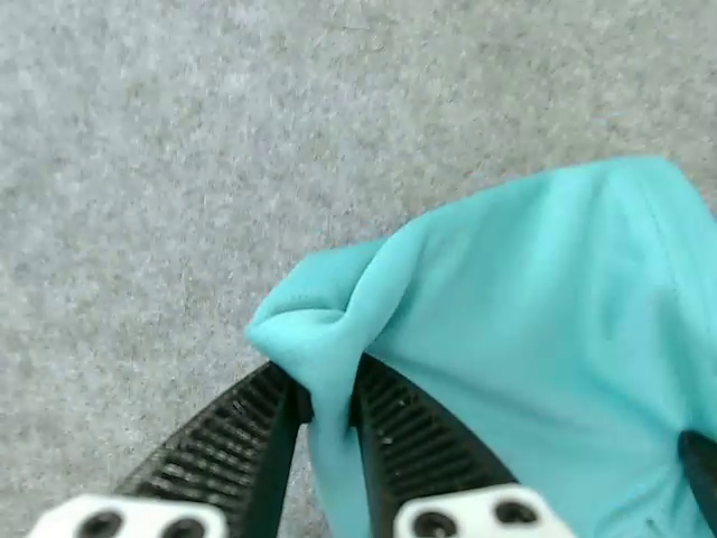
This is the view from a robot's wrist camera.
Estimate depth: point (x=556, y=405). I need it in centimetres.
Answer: 16.3 centimetres
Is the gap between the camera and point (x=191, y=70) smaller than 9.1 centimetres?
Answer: no
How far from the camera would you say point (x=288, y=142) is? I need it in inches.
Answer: 8.7 inches
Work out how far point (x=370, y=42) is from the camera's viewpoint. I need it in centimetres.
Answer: 23.3 centimetres
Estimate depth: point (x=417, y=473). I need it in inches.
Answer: 3.4 inches
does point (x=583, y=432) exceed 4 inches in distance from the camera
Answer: yes
